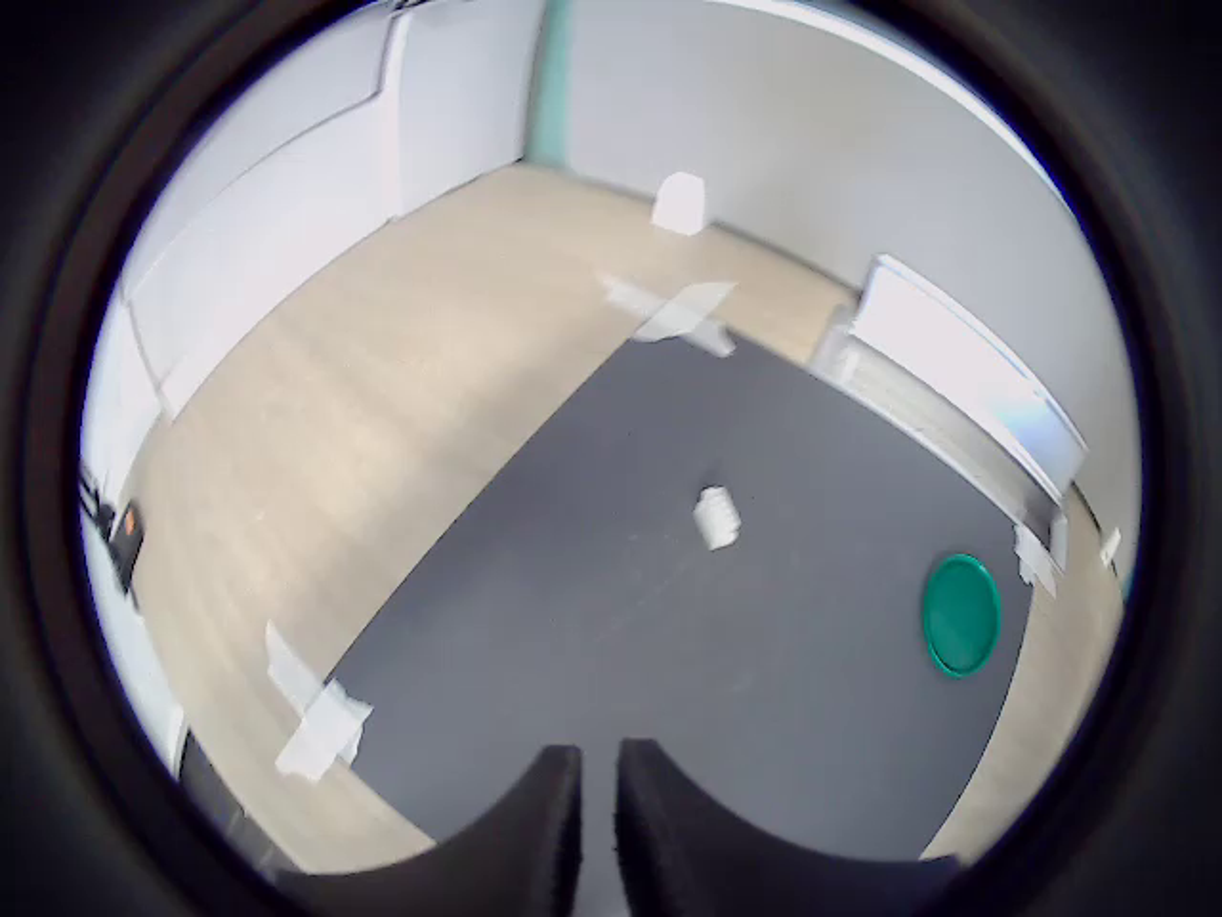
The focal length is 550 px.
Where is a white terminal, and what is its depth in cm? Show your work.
Location: (715, 516)
Opposite edges: (704, 490), (729, 546)
Apparent size = √((729 − 704)² + (546 − 490)²) = 61 px
Real size ≈ 3.2 cm
Distance from the camera = focal length × real size / apparent size = 550 × 3.2 / 61 = 28.9 cm
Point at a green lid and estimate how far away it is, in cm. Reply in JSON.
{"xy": [959, 616], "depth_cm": 26.1}
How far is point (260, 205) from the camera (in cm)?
28.5
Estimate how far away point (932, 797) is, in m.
0.191
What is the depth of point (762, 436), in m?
0.328
